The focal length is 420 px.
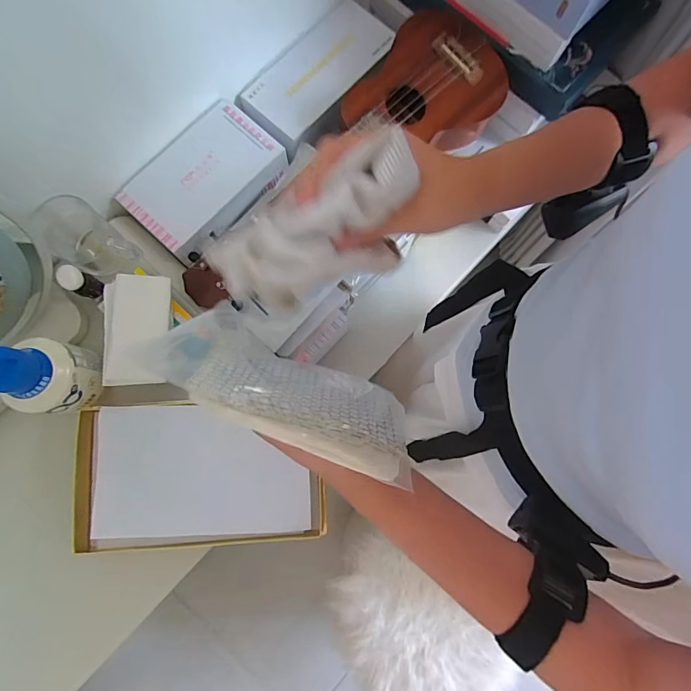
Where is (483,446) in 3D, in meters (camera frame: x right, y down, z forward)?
(0.132, 0.097, 0.403)

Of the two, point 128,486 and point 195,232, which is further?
point 195,232

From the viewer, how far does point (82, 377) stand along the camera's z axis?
17.88 inches

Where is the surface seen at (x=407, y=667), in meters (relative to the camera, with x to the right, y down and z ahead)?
(0.116, 0.603, 0.788)

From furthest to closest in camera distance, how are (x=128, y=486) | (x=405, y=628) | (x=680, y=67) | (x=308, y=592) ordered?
(x=308, y=592) > (x=405, y=628) > (x=128, y=486) > (x=680, y=67)

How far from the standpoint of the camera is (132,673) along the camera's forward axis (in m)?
1.179

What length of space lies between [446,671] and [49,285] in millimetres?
897

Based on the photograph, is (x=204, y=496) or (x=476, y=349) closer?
(x=476, y=349)

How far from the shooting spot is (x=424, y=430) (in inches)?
21.32

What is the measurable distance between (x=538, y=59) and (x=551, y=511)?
1.947ft

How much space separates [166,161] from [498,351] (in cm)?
48.0

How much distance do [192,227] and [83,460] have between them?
1.015ft

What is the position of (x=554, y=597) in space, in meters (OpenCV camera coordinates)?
(0.141, 0.170, 0.283)

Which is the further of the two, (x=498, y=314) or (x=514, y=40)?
(x=514, y=40)

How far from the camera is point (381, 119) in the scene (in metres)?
0.553

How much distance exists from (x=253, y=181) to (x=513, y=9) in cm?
41.0

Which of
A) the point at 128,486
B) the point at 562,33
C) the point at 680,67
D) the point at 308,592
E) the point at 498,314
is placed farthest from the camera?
the point at 308,592

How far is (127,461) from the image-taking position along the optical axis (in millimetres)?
475

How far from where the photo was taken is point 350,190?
0.212m

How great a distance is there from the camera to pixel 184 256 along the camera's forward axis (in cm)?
55.3

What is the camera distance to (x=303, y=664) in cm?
127.9

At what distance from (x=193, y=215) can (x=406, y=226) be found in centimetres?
39.2

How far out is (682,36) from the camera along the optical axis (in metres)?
0.584
